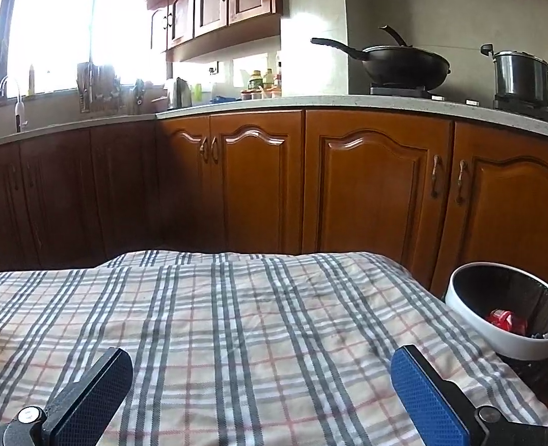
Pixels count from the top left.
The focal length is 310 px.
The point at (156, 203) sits 1.6 metres from the camera.
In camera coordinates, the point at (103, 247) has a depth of 1.4 metres.
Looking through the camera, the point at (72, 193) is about 1.2 metres away.
